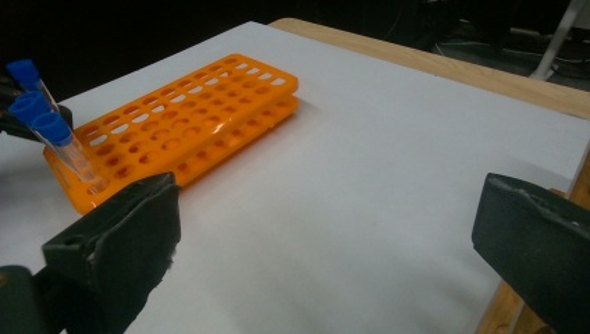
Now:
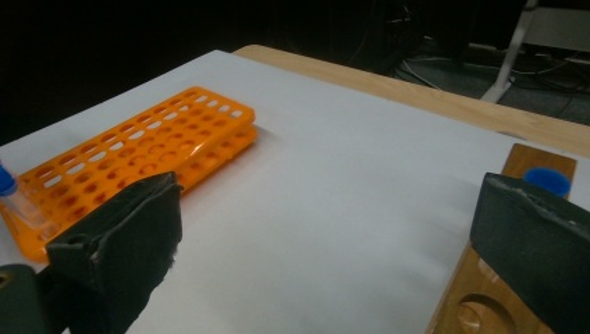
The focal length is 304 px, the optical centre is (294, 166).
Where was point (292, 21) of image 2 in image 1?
out of view
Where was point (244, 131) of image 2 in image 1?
[285, 100]
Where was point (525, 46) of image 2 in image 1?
[573, 31]
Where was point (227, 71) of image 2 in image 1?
[263, 42]
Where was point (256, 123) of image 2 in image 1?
[297, 93]
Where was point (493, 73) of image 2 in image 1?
[533, 60]
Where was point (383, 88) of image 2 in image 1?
[428, 64]
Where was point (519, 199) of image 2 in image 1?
on the gripper
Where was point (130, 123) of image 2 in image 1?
[171, 87]
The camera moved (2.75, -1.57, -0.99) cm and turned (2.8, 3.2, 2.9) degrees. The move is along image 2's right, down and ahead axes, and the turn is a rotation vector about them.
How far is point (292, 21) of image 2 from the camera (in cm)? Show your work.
Same point in image 1: out of view, so can't triangulate
Depth ≈ 153.9 cm
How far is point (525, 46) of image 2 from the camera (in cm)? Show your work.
Same point in image 1: (573, 31)
Lens distortion: small
Without the rotation = (573, 31) rotated by (-2.8, -3.2, -2.9) degrees = (532, 42)
Parallax in x = 532 − 525 = 7 px, too small to triangulate
Depth ≈ 169.2 cm
